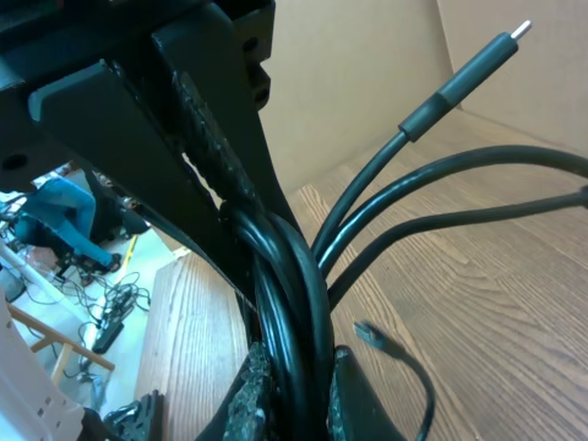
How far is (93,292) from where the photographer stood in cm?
318.2

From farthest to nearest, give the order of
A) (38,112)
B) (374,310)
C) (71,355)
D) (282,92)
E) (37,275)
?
1. (37,275)
2. (71,355)
3. (282,92)
4. (374,310)
5. (38,112)

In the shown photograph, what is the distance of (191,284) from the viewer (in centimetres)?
84.3

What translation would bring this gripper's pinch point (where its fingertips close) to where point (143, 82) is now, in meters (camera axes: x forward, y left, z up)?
(0.009, 0.043, 0.070)

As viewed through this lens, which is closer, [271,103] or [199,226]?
[199,226]

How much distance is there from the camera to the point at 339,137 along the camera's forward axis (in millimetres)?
939

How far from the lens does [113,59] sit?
96 mm

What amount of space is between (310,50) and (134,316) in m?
2.30

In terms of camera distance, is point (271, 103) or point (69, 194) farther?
point (69, 194)

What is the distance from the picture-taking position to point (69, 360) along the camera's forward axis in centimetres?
229.4

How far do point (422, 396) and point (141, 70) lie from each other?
1.414 ft

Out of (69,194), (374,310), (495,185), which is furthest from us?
(69,194)

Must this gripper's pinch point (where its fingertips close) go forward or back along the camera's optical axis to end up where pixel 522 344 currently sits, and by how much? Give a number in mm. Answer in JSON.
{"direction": "forward", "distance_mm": 317}

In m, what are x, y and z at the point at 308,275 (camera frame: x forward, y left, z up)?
(0.097, -0.004, -0.013)

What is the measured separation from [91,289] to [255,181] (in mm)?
3572

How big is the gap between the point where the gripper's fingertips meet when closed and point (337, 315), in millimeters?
496

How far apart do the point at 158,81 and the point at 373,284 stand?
1.724ft

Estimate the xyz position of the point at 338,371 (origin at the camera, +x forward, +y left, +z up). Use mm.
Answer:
(77, -9, -30)

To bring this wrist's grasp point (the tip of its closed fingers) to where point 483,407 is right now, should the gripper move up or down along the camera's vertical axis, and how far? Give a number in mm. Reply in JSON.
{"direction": "down", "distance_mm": 151}

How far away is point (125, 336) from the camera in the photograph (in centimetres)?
249.2

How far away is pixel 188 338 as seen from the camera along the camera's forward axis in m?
0.70

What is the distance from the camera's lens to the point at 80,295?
10.491 ft

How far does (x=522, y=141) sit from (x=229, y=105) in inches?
28.83

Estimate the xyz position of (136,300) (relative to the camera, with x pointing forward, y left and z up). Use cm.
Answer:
(279.6, 107.8, -55.3)

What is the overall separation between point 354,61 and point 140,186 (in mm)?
855

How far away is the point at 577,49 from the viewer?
51.0 centimetres

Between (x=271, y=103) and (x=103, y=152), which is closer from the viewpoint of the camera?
(x=103, y=152)
